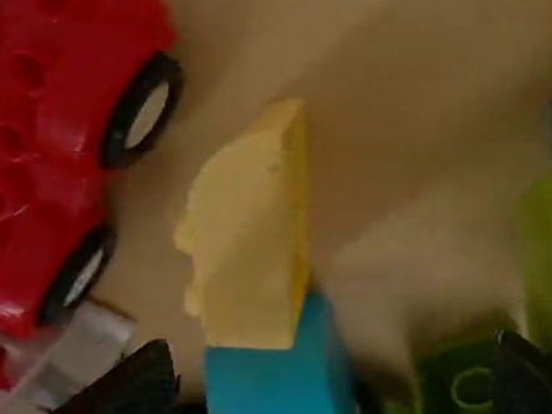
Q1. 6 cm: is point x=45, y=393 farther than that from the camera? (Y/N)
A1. Y

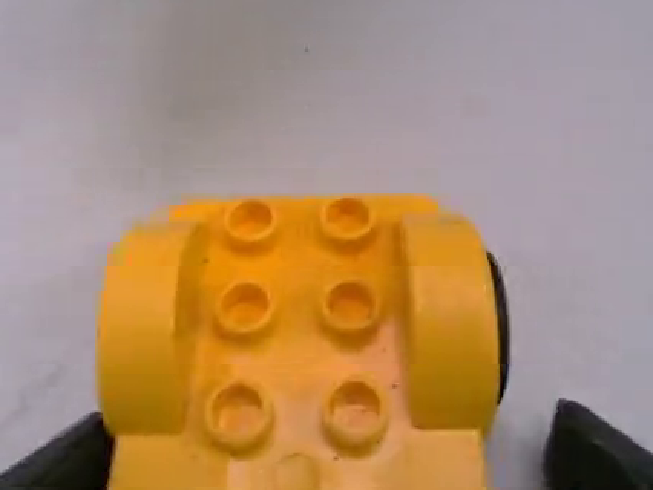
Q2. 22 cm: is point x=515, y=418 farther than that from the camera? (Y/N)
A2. N

